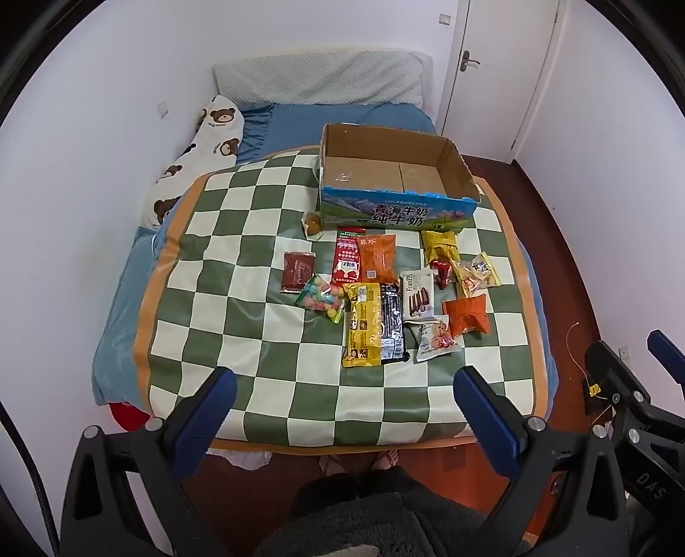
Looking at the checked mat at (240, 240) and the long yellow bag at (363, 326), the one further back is the checked mat.
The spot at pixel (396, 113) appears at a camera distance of 59 in.
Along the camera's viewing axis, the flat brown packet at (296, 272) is 21 in out.
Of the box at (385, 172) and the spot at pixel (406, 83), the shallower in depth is the box at (385, 172).
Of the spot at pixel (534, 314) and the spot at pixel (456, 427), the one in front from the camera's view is the spot at pixel (456, 427).
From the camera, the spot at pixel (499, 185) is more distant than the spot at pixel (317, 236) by 51 in.
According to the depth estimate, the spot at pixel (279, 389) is 17 in from the camera.
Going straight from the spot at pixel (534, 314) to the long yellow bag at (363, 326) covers 16 in.
